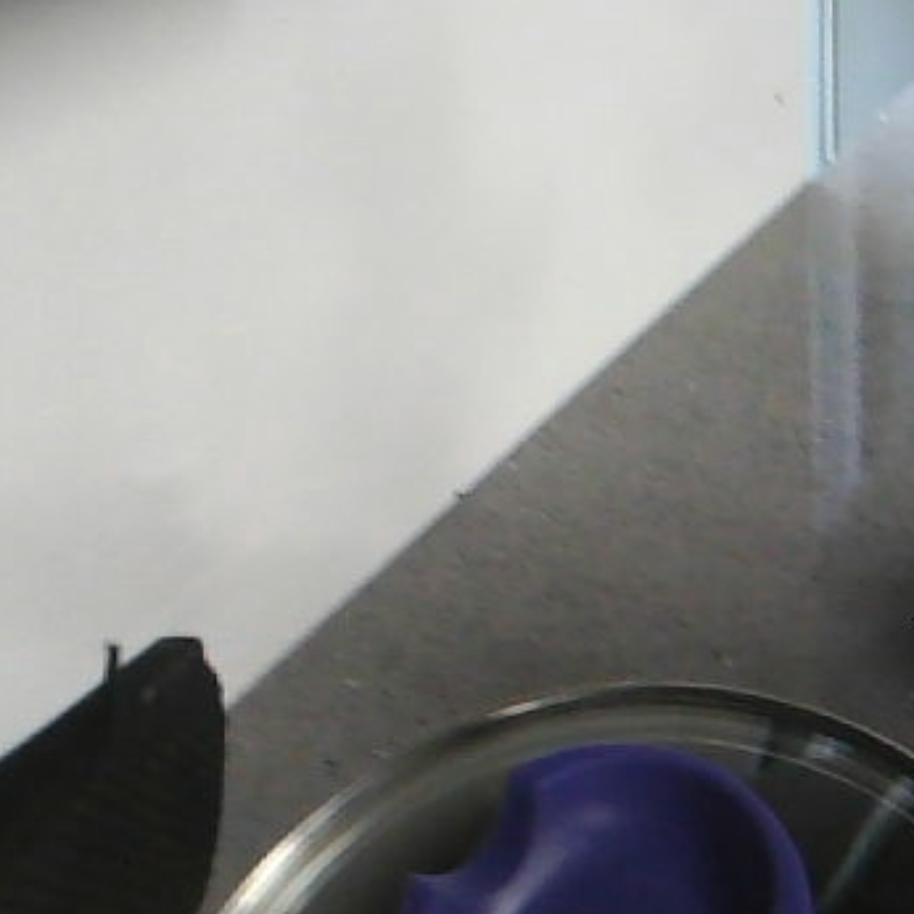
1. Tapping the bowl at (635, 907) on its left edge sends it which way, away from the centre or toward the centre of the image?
away from the centre
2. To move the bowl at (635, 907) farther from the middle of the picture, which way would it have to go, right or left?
right
